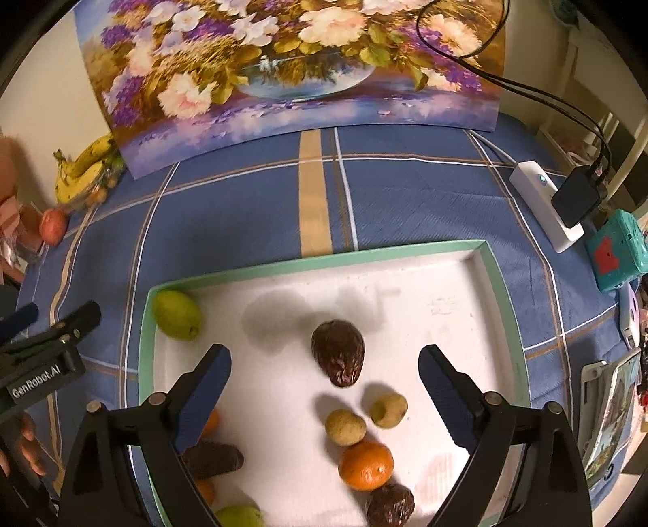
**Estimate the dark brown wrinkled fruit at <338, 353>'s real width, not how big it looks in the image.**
roughly 0.034 m

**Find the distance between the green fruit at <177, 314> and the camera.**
Around 0.165 m.

